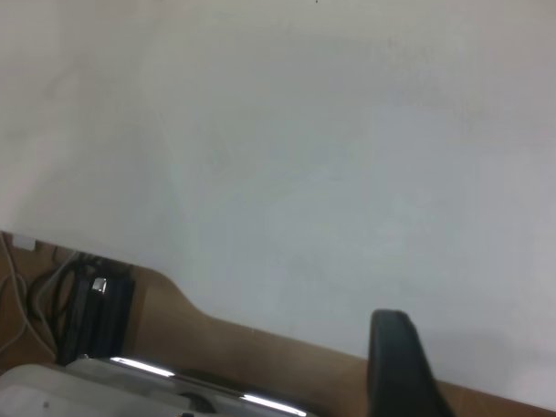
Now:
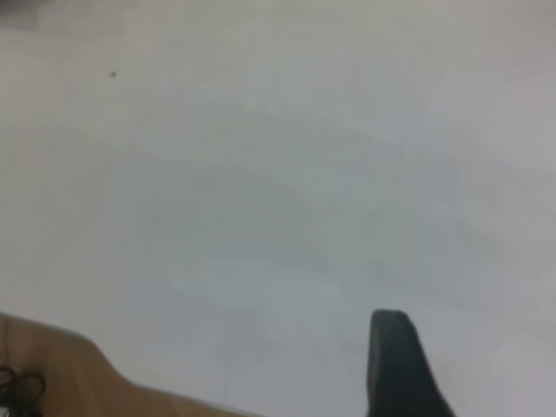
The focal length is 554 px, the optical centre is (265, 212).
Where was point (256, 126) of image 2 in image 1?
[315, 45]
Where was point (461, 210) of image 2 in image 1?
[539, 136]
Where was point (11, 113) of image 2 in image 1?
[66, 44]
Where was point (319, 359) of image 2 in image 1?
[379, 295]
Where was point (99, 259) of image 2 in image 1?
[166, 198]
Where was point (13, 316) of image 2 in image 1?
[94, 252]
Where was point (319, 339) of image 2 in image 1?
[381, 276]
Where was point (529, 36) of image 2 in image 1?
out of view
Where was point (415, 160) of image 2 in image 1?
[492, 78]
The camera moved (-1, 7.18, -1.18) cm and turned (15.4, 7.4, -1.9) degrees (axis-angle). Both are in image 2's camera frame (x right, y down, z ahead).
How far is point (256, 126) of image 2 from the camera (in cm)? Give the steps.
Same point in image 1: (315, 45)
Lens distortion: small
Corrected for the turn = (315, 45) rotated by (-15.4, -7.4, 1.9) degrees = (245, 200)
Disparity in y = 200 - 126 = 74 px
Pixels from centre = 200 - 212 = -12 px
Depth = (focal length * move down - pixels from centre * move ahead) / disparity = (554 * 7.18 - (-12) * (-1.18)) / 74 = (3977.72 - 14.16) / 74 = 3963.56 / 74 = 53.6 cm
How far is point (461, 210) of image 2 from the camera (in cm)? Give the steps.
Same point in image 1: (539, 136)
Lens distortion: small
Corrected for the turn = (539, 136) rotated by (-15.4, -7.4, 1.9) degrees = (455, 294)
Disparity in y = 294 - 210 = 84 px
Pixels from centre = 294 - 212 = 82 px
Depth = (focal length * move down - pixels from centre * move ahead) / disparity = (554 * 7.18 - 82 * (-1.18)) / 84 = (3977.72 - (-96.76)) / 84 = 4074.48 / 84 = 48.5 cm
